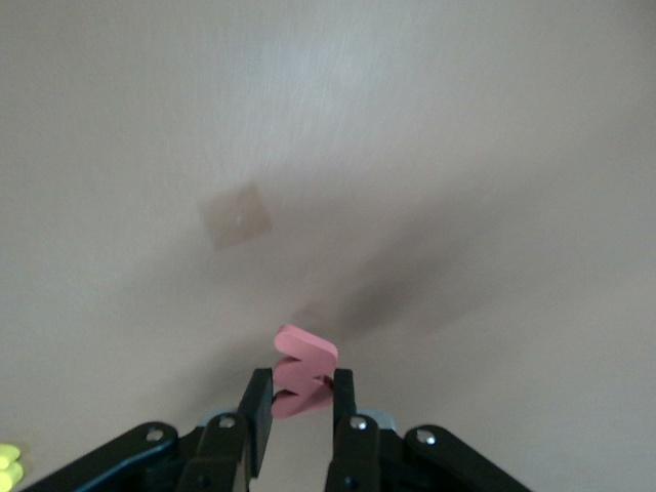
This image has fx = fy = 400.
Measured from the camera, point (60,150) is 18 centimeters away.
The distance of point (293,237) from point (440,229) is about 7 centimeters.
Seen from the camera, point (411,448) lies at a depth of 11 centimeters.
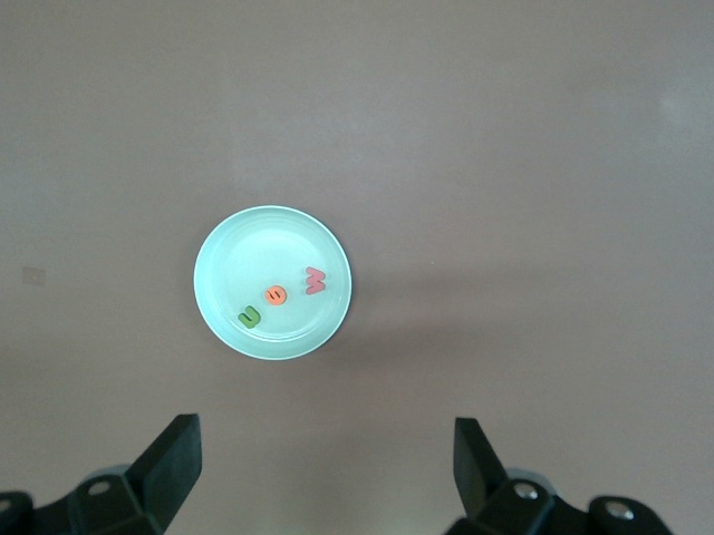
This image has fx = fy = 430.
Measured from the camera, point (47,511) is 10 centimeters away.
The distance of point (111,167) from point (128,36) is about 16 centimeters.
Seen from the camera, point (111,167) lies at a depth of 55 centimeters.
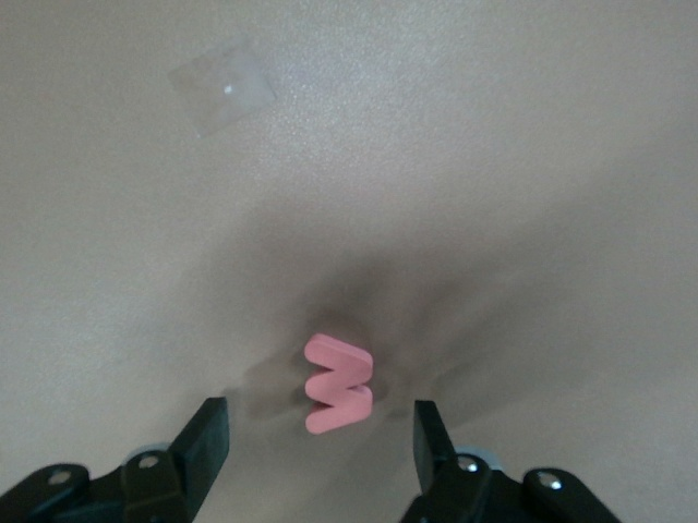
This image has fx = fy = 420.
Measured from the camera, point (277,301) is 15 centimeters away.
The distance of point (632,459) from point (442,331) is about 9 centimeters.
Seen from the camera, point (632,459) lies at a depth of 16 centimeters.
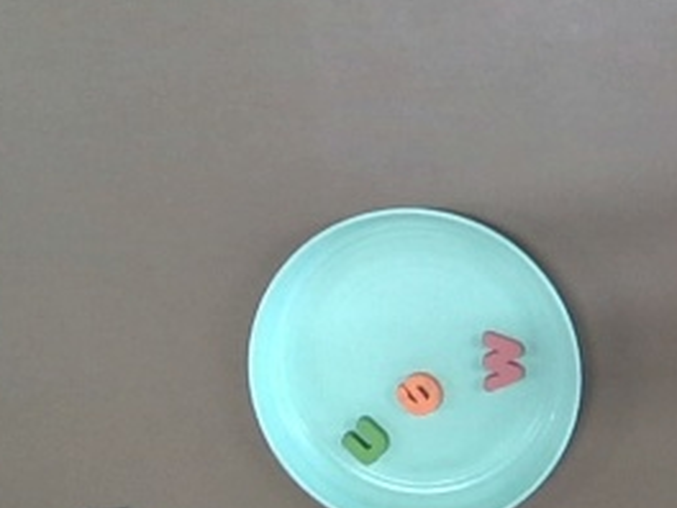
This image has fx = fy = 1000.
Measured from the camera, point (262,275) is 63 centimeters away.
The distance of point (347,365) from point (611,165) is about 20 centimeters.
Seen from the camera, point (611,165) lies at a depth of 56 centimeters.
